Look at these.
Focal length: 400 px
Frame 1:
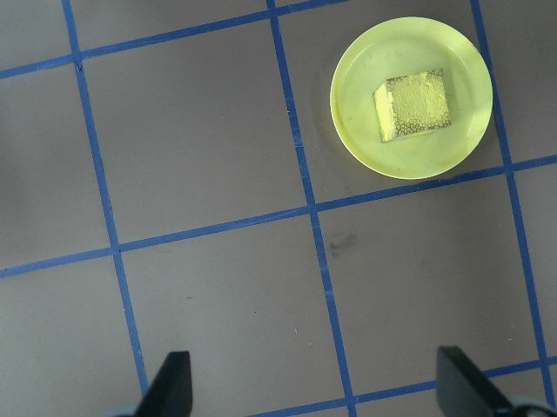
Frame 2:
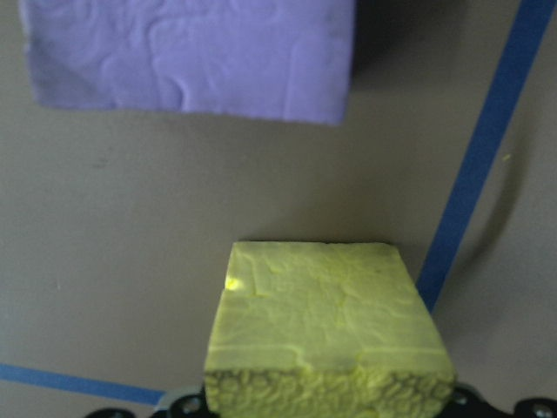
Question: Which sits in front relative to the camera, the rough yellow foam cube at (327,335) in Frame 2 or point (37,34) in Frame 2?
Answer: Closer: point (37,34) in Frame 2

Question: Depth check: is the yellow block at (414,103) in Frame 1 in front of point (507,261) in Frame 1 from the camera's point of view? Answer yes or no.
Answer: yes

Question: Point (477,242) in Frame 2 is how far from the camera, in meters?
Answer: Roughly 0.149 m.

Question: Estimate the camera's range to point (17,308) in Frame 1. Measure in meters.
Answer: 0.492 m or so.

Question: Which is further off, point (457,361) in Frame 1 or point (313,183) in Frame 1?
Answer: Probably point (313,183) in Frame 1.

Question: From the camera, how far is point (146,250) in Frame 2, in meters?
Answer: Around 0.158 m.

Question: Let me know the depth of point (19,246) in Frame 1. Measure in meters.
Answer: 0.490 m, roughly.

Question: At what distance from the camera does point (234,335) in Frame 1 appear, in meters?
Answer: 0.489 m or so.

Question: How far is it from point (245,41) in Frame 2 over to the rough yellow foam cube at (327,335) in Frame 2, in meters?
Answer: roughly 0.071 m

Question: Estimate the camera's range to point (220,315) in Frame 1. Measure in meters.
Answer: Point (220,315) in Frame 1 sits about 0.488 m away.

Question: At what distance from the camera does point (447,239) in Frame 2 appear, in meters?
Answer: I'd say 0.149 m.

